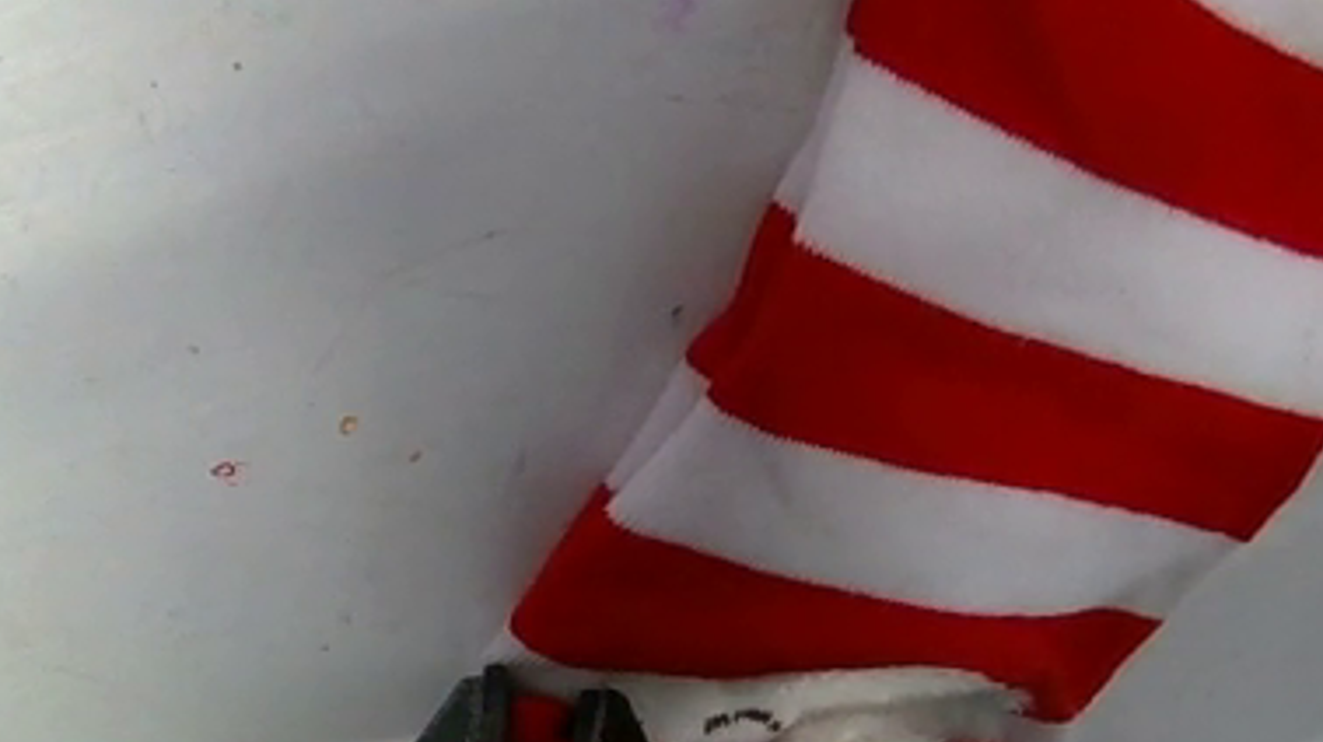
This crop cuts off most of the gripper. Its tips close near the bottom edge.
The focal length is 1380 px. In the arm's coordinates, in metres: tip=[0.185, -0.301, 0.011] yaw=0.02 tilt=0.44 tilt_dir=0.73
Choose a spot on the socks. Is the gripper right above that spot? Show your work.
Socks: pixel (1135, 229)
Where the gripper would land: (535, 683)
Gap right in the picture ≈ 0.062 m
Gap up in the picture ≈ 0.049 m
Picture right, in the arm's axes = (cos(yaw), sin(yaw)) = (cos(0.02), sin(0.02)) = (1.000, 0.020)
Picture up, in the arm's axes = (-sin(yaw), cos(yaw)) = (-0.020, 1.000)
Move = gap right * picture right + gap up * picture up = 0.062 * (1.000, 0.020) + 0.049 * (-0.020, 1.000) = (0.061, 0.050) m
Target = tip + move = (0.185, -0.301) + (0.061, 0.050) = (0.246, -0.251) m
Distance to move = sqrt(0.061^2 + 0.050^2) = 0.079 m
Lined up (within 0.02 m)? 0.079 >= 0.02, so no
